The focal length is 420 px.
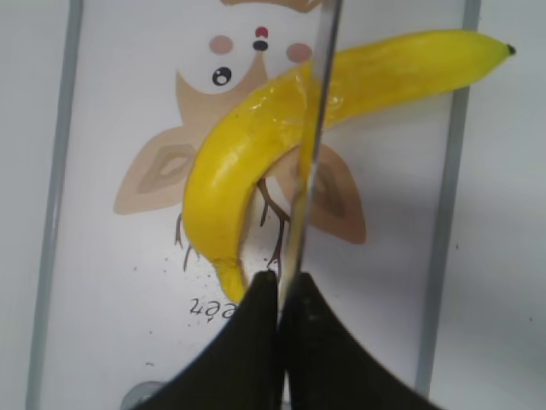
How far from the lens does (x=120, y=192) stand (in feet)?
0.763

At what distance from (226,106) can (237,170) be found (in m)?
0.049

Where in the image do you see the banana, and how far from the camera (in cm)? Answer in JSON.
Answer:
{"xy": [248, 137], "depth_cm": 19.6}

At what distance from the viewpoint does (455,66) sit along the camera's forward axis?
0.642ft

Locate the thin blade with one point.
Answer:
(309, 145)

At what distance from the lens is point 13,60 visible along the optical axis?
9.31 inches

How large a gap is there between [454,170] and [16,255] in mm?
249

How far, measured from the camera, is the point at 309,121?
200 millimetres

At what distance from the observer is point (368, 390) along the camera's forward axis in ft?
0.213

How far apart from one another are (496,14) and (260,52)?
0.415 ft

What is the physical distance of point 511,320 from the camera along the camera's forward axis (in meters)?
0.232

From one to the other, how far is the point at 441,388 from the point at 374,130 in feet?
0.484

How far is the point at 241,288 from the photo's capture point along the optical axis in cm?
22.1

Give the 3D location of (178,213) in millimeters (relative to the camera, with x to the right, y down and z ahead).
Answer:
(-53, 11, 231)

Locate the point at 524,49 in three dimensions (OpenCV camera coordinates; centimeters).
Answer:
(13.3, -7.6, 22.5)

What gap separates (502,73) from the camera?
0.226 meters
